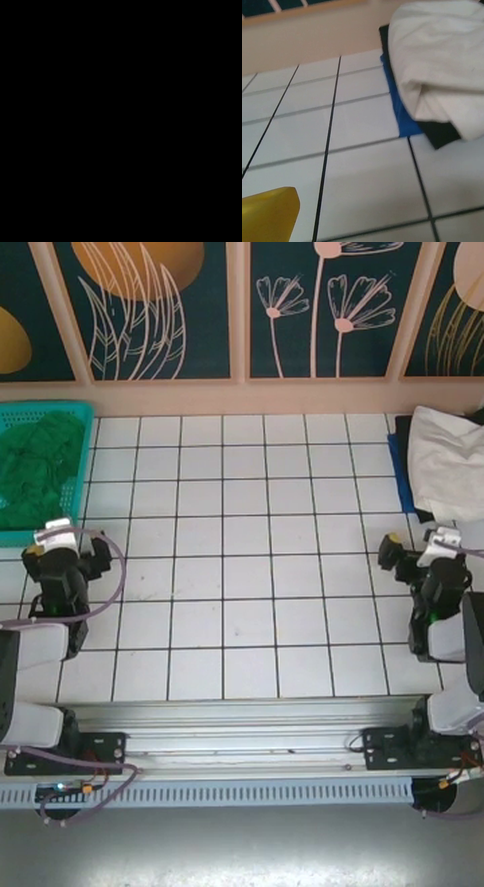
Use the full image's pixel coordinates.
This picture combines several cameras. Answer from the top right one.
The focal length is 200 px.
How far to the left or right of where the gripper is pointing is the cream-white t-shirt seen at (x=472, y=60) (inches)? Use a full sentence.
The side-to-side move that centers the gripper on the cream-white t-shirt seen at (x=472, y=60) is 3.1 inches right.
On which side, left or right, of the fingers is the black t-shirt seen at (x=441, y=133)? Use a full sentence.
With respect to the fingers, the black t-shirt seen at (x=441, y=133) is located on the right.
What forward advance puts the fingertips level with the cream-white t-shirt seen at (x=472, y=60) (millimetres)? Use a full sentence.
The fingertips would draw even with the cream-white t-shirt seen at (x=472, y=60) after a forward move of 135 millimetres.
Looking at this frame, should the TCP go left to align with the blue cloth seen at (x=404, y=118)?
No
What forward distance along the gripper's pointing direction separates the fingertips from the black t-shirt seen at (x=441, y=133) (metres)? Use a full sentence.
To be level with the black t-shirt seen at (x=441, y=133), the gripper must still advance 0.108 metres.
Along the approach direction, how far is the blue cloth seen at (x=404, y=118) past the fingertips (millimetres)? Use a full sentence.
In the pointing direction, the distance still to close between the jaws and the blue cloth seen at (x=404, y=118) is 150 millimetres.
